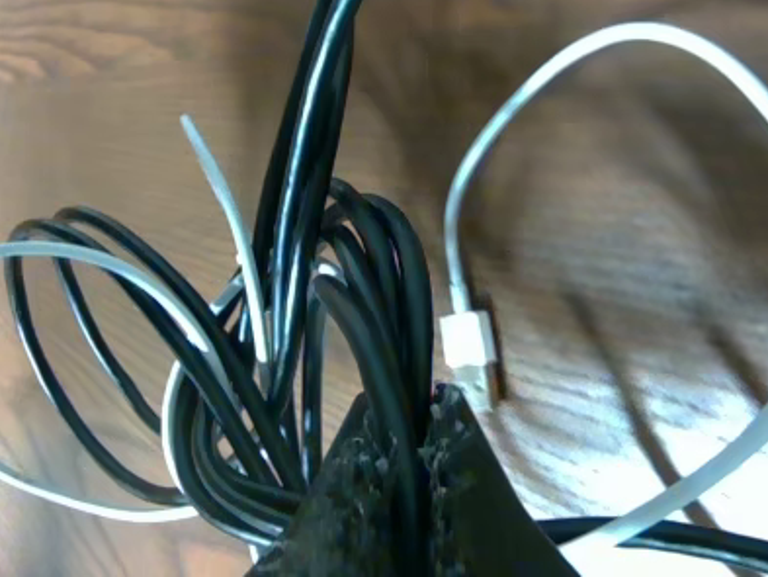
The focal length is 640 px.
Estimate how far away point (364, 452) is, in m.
0.08
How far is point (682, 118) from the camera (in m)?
0.14
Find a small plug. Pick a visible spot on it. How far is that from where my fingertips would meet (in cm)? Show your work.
Where the fingertips would meet: pixel (391, 455), depth ≈ 9.5 cm
Small plug: pixel (469, 353), depth ≈ 17.1 cm
Ahead = object depth - fingertip depth = 17.1 - 9.5 = 7.6 cm
Right of the fingertips ≈ 2.1 cm
Down from the fingertips ≈ 0.0 cm
Distance = sqrt(ahead^2 + right^2 + down^2) = sqrt(7.6^2 + 2.1^2 + 0.0^2) = 7.9 cm
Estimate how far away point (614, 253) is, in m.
0.15
